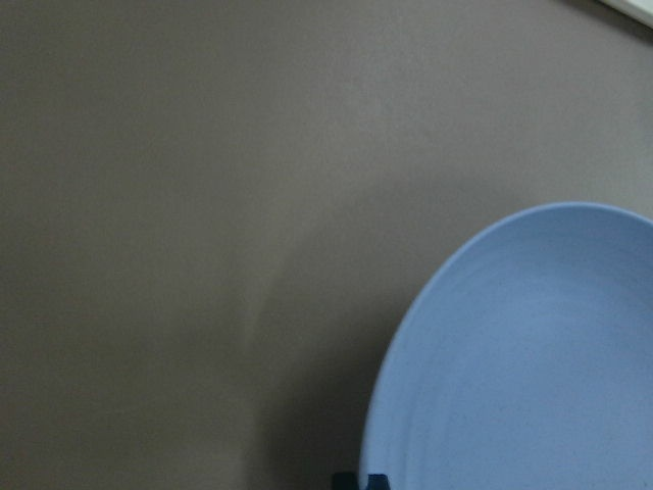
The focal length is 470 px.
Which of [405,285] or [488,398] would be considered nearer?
[488,398]

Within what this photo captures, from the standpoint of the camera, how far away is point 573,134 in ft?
1.006

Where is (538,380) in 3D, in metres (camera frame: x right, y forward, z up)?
(0.096, 0.215, -0.060)

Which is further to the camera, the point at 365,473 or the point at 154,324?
the point at 154,324

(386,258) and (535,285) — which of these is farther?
(386,258)

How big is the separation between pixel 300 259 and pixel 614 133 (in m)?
0.246

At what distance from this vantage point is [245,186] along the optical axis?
218 mm

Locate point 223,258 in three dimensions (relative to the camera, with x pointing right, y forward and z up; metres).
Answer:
(-0.045, 0.208, -0.005)

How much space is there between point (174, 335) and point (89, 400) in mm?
39

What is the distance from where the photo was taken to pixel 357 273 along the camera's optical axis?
23.1 cm

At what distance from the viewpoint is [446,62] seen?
0.910ft

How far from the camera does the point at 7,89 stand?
19.0 cm

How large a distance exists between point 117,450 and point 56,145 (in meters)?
0.123

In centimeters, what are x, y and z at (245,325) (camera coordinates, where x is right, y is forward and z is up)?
(-3.5, 20.6, -3.4)

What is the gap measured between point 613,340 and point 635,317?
15mm

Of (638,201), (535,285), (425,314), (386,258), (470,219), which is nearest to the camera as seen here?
(425,314)

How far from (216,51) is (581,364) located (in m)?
0.227

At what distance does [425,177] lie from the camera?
25.7 centimetres

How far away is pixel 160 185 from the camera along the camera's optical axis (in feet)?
0.671

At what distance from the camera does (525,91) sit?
0.297m

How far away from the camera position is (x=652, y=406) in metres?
0.228

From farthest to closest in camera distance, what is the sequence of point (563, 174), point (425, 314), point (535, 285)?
point (563, 174), point (535, 285), point (425, 314)

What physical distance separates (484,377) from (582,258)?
0.072 meters
